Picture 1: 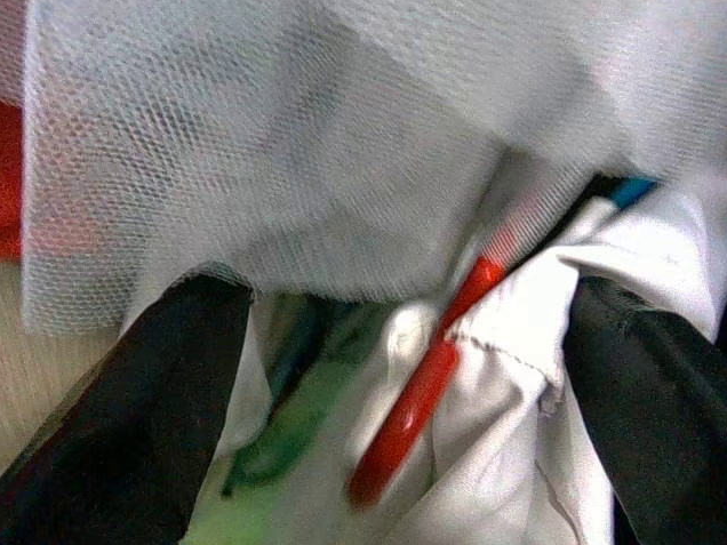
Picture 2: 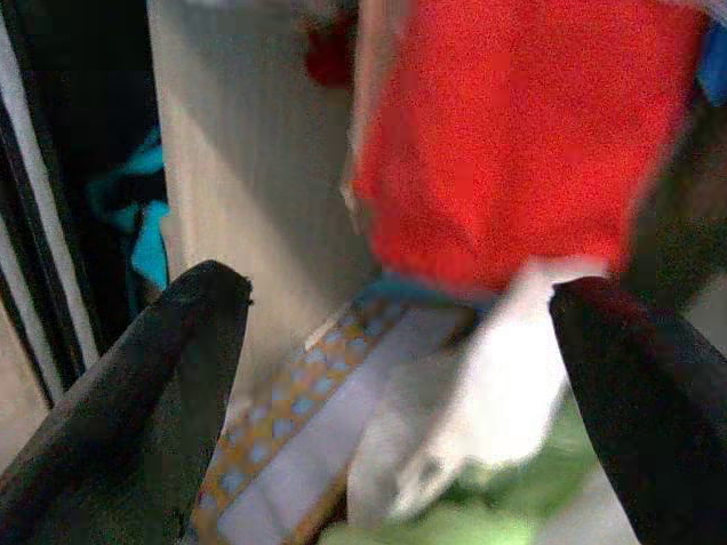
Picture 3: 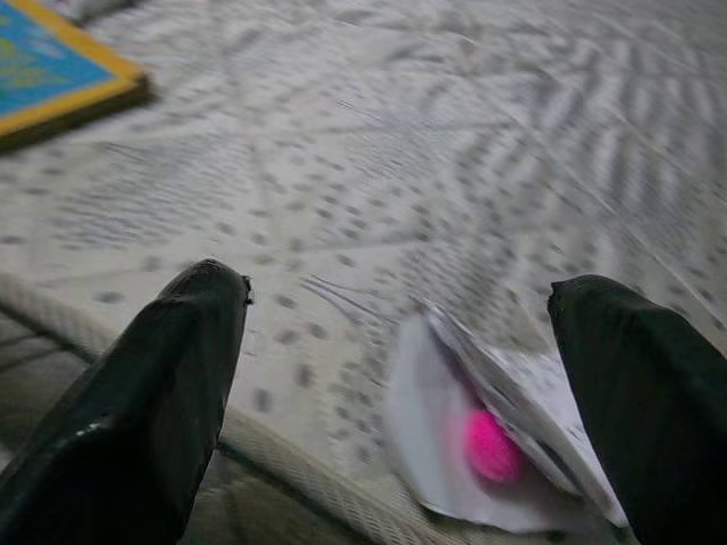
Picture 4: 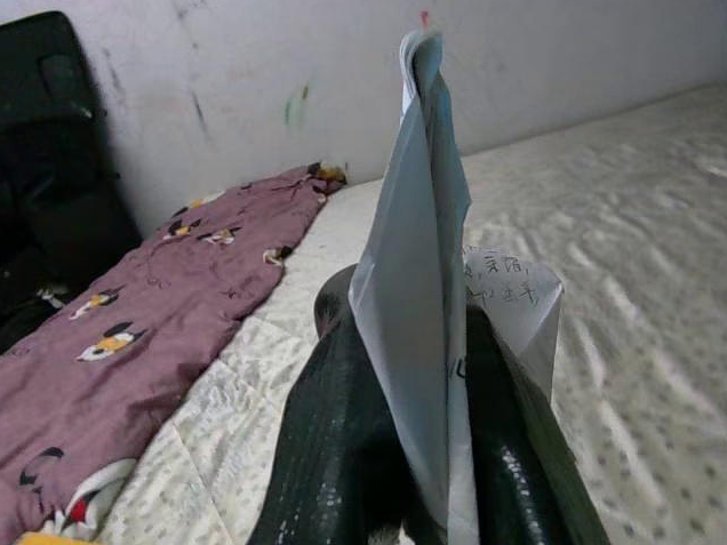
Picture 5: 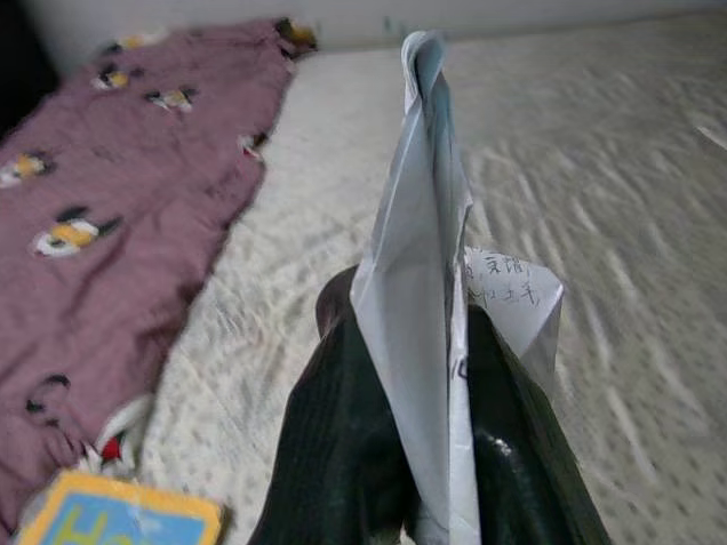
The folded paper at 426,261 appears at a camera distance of 64 mm.
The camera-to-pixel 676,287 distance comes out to 527 mm.
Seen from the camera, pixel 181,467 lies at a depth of 436 mm.
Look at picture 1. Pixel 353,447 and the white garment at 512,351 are 42 mm apart.
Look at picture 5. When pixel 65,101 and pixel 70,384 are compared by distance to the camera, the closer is pixel 70,384.
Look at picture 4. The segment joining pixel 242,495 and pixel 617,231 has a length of 568 mm.
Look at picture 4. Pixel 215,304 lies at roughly 793 mm from the camera.
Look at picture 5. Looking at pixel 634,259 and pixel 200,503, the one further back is pixel 634,259.
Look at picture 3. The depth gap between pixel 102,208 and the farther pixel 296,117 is 81 mm.
